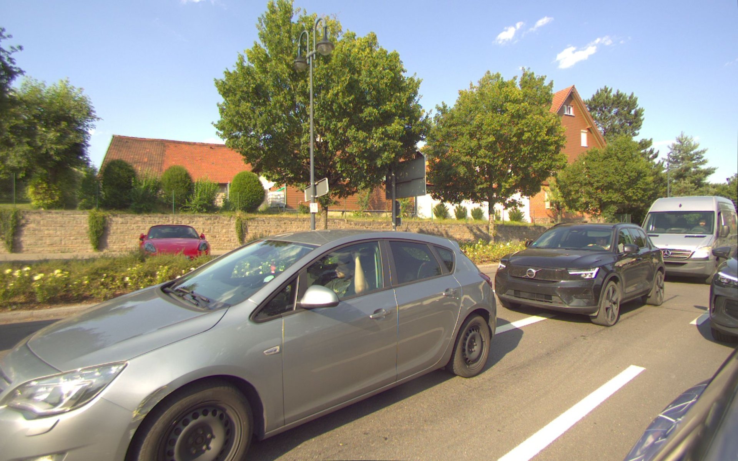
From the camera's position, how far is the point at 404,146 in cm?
1375

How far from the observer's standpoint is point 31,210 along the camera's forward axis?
17545 millimetres

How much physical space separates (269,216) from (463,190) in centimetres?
1112

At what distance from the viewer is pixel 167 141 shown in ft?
135

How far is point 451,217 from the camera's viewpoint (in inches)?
1217

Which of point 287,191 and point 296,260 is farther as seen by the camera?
point 287,191

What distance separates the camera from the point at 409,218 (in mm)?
27743

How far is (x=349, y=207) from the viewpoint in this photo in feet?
90.8

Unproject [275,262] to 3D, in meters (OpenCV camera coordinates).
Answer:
(-0.77, 0.30, 3.30)

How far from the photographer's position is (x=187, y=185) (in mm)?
21481

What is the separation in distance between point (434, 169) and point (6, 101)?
15391 mm

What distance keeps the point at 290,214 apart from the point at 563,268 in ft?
65.0

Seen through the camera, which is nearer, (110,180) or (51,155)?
(51,155)

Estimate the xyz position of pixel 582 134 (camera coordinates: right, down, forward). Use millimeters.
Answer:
(21151, -8522, 36871)

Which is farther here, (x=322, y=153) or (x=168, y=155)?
(x=168, y=155)

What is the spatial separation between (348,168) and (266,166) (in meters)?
3.80

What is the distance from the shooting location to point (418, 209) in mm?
30126

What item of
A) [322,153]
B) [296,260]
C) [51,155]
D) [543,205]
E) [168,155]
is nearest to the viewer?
[296,260]

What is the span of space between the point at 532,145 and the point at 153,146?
37283 mm

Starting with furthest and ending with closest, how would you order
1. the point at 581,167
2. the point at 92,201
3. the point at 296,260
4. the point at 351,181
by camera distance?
the point at 581,167 > the point at 92,201 > the point at 351,181 > the point at 296,260

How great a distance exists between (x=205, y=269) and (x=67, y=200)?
25.1 m

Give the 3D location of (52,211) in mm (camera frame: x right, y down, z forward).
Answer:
(-14603, -681, 17856)

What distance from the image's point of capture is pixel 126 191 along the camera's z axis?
20.1 metres
